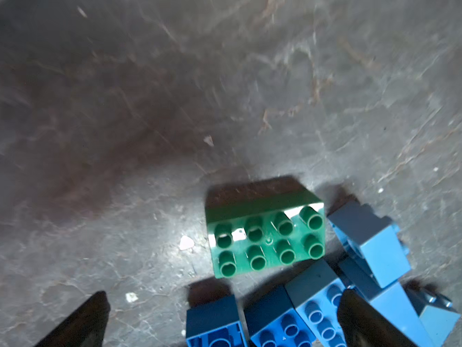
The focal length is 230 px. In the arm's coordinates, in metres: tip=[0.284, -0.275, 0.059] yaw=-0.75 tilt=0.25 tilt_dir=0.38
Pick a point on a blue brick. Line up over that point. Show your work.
Blue brick: pixel (215, 334)
Spot straight below the gripper: (214, 257)
Offset right in the picture ≈ 0.000 m
Offset up in the picture ≈ -0.049 m
Picture right, in the arm's axes = (cos(yaw), sin(yaw)) = (cos(-0.75), sin(-0.75)) = (0.732, -0.682)
Picture up, in the arm's axes = (-sin(yaw), cos(yaw)) = (0.682, 0.732)
Move = offset right × picture right + offset up × picture up = 0.000 × (0.732, -0.682) + (-0.049) × (0.682, 0.732) = (-0.033, -0.036) m
New position = tip + move = (0.284, -0.275) + (-0.033, -0.036) = (0.251, -0.311) m
Length of the move = √((-0.033)² + (-0.036)²) = 0.049 m
Lined up already (within 0.02 m)? 0.049 ≥ 0.02, so no
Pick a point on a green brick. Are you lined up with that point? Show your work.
Green brick: pixel (266, 233)
Spot straight below the gripper: (214, 257)
Offset right in the picture ≈ 0.027 m
Offset up in the picture ≈ 0.012 m
Picture right, in the arm's axes = (cos(yaw), sin(yaw)) = (cos(-0.75), sin(-0.75)) = (0.732, -0.682)
Picture up, in the arm's axes = (-sin(yaw), cos(yaw)) = (0.682, 0.732)
Move = offset right × picture right + offset up × picture up = 0.027 × (0.732, -0.682) + 0.012 × (0.682, 0.732) = (0.028, -0.010) m
New position = tip + move = (0.284, -0.275) + (0.028, -0.010) = (0.312, -0.285) m
Length of the move = √(0.028² + (-0.010)²) = 0.030 m
Lined up (within 0.02 m)? 0.030 ≥ 0.02, so no
